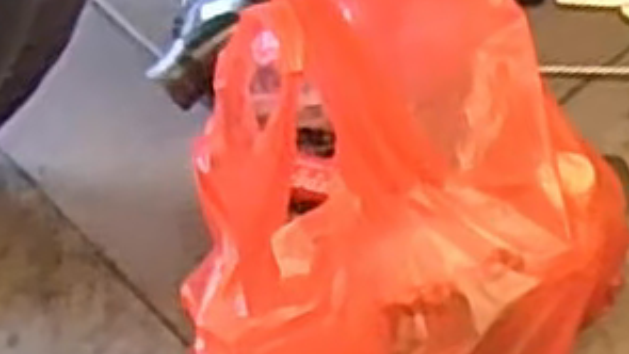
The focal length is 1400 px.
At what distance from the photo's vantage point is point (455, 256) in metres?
0.72

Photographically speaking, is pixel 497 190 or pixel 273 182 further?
pixel 497 190

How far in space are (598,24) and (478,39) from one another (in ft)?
0.62

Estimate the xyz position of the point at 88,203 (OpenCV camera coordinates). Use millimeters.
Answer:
(-146, 17, 917)

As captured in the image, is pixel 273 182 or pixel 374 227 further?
pixel 374 227

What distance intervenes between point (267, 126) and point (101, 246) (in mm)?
305

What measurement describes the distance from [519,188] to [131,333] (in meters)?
0.26

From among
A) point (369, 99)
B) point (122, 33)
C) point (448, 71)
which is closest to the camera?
point (369, 99)

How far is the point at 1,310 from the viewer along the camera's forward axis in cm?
86.0

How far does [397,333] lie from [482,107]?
142 millimetres

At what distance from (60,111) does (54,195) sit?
0.07 meters

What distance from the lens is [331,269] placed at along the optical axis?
0.66 meters

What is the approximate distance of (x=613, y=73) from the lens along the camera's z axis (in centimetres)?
93.1

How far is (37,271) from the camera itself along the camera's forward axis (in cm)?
87.6

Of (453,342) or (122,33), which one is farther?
(122,33)

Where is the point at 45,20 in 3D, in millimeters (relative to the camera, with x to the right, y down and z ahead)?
(-155, -91, 819)

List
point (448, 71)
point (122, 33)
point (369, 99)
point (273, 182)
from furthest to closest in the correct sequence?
point (122, 33)
point (448, 71)
point (369, 99)
point (273, 182)

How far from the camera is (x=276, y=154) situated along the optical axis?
2.024 ft

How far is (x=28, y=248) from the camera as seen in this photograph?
0.89m

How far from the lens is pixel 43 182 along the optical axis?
0.92 metres

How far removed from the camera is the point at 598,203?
2.459ft

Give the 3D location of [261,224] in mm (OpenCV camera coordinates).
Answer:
(-24, 22, 634)

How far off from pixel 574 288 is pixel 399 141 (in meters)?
0.12
